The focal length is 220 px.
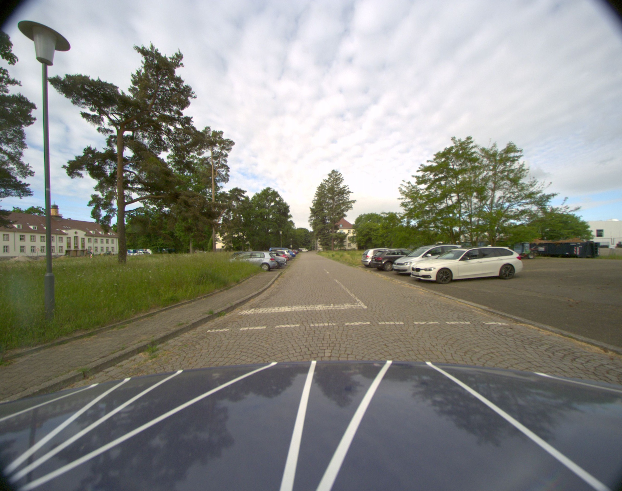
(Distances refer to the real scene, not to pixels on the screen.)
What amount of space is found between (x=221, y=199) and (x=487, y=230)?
59500mm

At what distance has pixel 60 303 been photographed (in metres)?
4.76

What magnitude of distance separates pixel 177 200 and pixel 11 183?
39.0 metres

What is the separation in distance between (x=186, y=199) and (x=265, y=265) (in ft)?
22.6

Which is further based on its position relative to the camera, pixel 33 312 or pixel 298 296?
pixel 298 296

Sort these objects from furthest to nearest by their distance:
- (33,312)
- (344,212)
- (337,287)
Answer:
1. (344,212)
2. (337,287)
3. (33,312)

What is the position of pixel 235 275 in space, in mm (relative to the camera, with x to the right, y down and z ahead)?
(-3668, 1467, 10893)

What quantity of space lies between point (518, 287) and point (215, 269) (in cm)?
1171

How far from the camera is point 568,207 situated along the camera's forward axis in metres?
16.5

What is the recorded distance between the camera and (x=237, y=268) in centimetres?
1141

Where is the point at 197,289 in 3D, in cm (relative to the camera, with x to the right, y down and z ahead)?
(-385, 150, 757)

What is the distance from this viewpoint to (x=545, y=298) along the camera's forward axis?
261 inches

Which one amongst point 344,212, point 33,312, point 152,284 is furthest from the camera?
point 344,212

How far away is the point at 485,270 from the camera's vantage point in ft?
29.9

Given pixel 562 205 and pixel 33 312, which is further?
pixel 562 205

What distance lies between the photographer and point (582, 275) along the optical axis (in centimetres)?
983

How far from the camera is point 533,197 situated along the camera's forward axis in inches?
660

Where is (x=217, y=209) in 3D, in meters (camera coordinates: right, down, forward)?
(-6.79, -2.59, 16.42)

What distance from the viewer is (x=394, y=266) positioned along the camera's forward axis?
12462 mm

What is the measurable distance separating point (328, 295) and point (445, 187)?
633 inches

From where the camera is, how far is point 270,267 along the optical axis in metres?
16.0

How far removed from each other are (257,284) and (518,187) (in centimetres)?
2305

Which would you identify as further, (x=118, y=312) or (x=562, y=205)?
(x=562, y=205)
